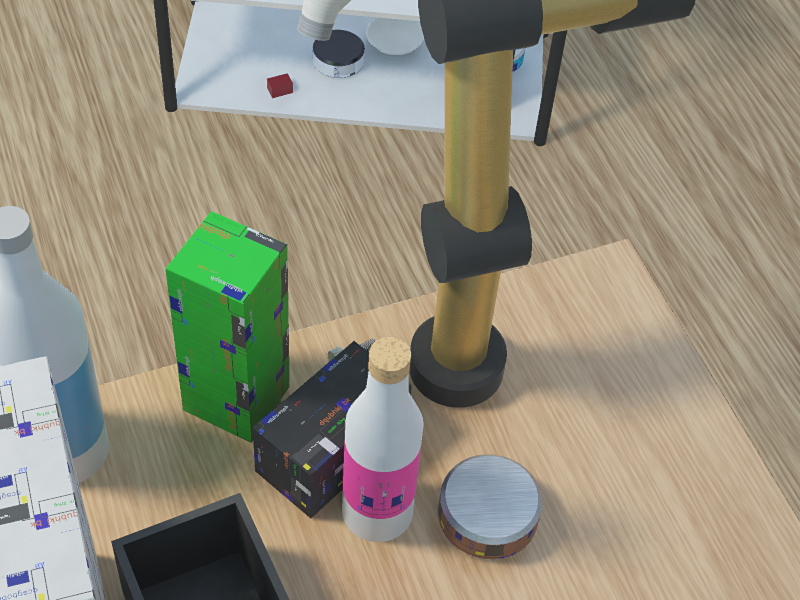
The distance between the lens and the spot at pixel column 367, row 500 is 116.5cm.
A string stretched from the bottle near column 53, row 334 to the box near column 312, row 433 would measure 23.1cm.
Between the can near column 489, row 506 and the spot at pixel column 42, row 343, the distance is 38.5cm.
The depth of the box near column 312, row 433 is 119.4cm.
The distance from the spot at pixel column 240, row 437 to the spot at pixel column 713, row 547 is 41.4cm.
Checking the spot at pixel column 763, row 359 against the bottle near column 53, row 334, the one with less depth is the bottle near column 53, row 334.
